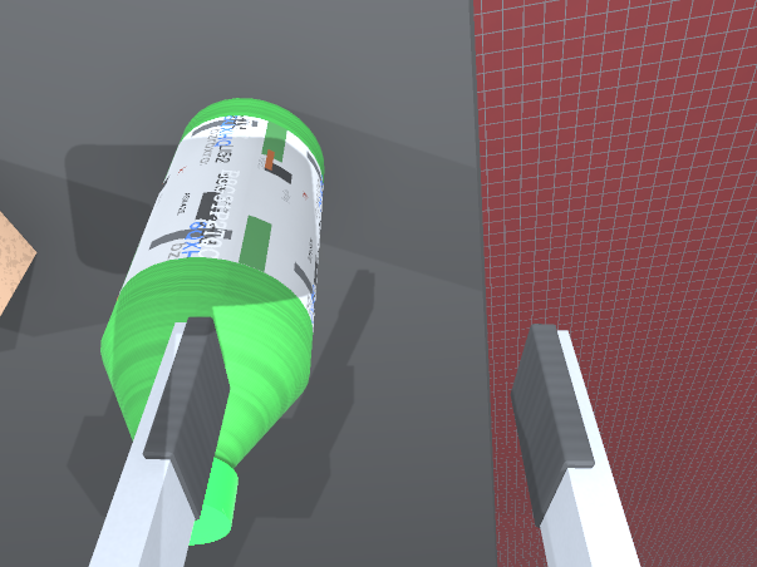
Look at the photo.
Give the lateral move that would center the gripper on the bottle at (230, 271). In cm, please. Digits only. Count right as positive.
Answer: -4.3
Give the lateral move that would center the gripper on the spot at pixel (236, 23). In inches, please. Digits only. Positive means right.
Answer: -2.1
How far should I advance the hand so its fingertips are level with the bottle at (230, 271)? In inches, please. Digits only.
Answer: 1.9
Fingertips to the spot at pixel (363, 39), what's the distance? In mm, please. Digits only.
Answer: 153
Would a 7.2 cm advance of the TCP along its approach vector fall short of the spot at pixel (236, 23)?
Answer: Yep
